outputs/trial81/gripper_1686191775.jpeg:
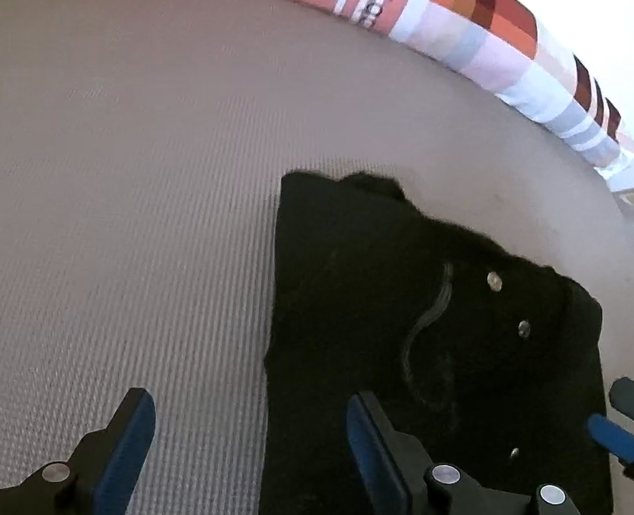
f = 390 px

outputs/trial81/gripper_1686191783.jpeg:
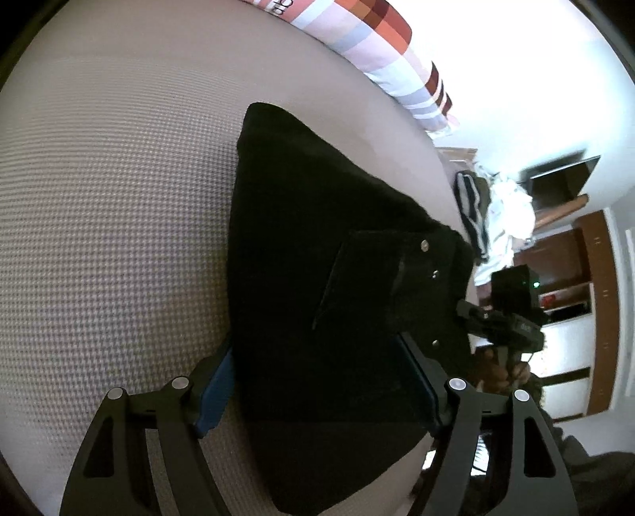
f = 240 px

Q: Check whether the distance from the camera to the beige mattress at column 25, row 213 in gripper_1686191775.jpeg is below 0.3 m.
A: yes
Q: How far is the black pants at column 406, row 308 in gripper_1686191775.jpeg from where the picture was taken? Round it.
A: 0.18 m
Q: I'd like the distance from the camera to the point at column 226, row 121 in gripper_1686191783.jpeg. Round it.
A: 0.14 m
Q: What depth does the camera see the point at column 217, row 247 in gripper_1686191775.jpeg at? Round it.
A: 0.19 m
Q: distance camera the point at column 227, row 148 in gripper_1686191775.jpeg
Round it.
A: 0.23 m
